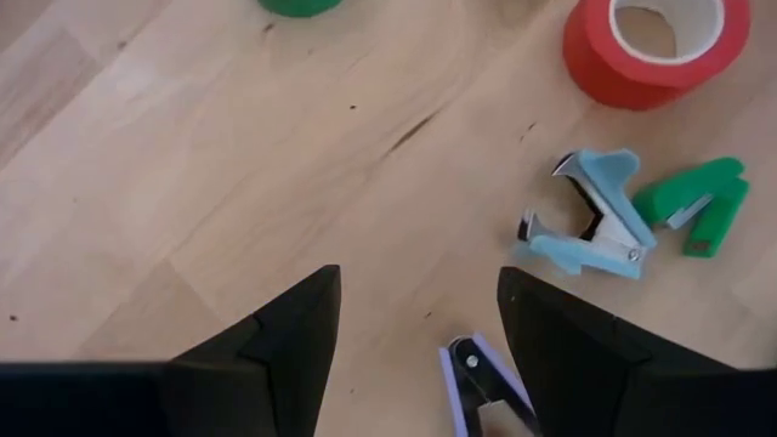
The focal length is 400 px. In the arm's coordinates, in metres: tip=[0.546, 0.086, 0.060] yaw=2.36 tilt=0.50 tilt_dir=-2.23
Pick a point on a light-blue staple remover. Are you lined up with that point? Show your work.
Light-blue staple remover: pixel (613, 244)
Where the gripper would land: (421, 280)
Offset right in the picture ≈ 0.076 m
Offset up in the picture ≈ 0.015 m
Picture right, in the arm's axes = (cos(yaw), sin(yaw)) = (cos(2.36), sin(2.36)) = (-0.710, 0.704)
Picture up, in the arm's axes = (-sin(yaw), cos(yaw)) = (-0.704, -0.710)
Move = offset right × picture right + offset up × picture up = 0.076 × (-0.710, 0.704) + 0.015 × (-0.704, -0.710) = (-0.065, 0.043) m
New position = tip + move = (0.546, 0.086) + (-0.065, 0.043) = (0.481, 0.129) m
Distance to move = √((-0.065)² + 0.043²) = 0.078 m
Lined up (within 0.02 m)? 0.078 ≥ 0.02, so no
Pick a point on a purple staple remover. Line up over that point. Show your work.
Purple staple remover: pixel (481, 381)
Where the gripper would land: (421, 280)
Offset right in the picture ≈ 0.025 m
Offset up in the picture ≈ -0.042 m
Picture right, in the arm's axes = (cos(yaw), sin(yaw)) = (cos(2.36), sin(2.36)) = (-0.710, 0.704)
Picture up, in the arm's axes = (-sin(yaw), cos(yaw)) = (-0.704, -0.710)
Move = offset right × picture right + offset up × picture up = 0.025 × (-0.710, 0.704) + (-0.042) × (-0.704, -0.710) = (0.012, 0.047) m
New position = tip + move = (0.546, 0.086) + (0.012, 0.047) = (0.558, 0.133) m
Distance to move = √(0.012² + 0.047²) = 0.049 m
Lined up before moving (within 0.02 m)? 0.049 ≥ 0.02, so no
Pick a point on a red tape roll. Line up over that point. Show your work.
Red tape roll: pixel (629, 79)
Where the gripper would land: (421, 280)
Offset right in the picture ≈ 0.082 m
Offset up in the picture ≈ 0.078 m
Picture right, in the arm's axes = (cos(yaw), sin(yaw)) = (cos(2.36), sin(2.36)) = (-0.710, 0.704)
Picture up, in the arm's axes = (-sin(yaw), cos(yaw)) = (-0.704, -0.710)
Move = offset right × picture right + offset up × picture up = 0.082 × (-0.710, 0.704) + 0.078 × (-0.704, -0.710) = (-0.113, 0.002) m
New position = tip + move = (0.546, 0.086) + (-0.113, 0.002) = (0.433, 0.088) m
Distance to move = √((-0.113)² + 0.002²) = 0.113 m
Lined up before moving (within 0.02 m)? 0.113 ≥ 0.02, so no
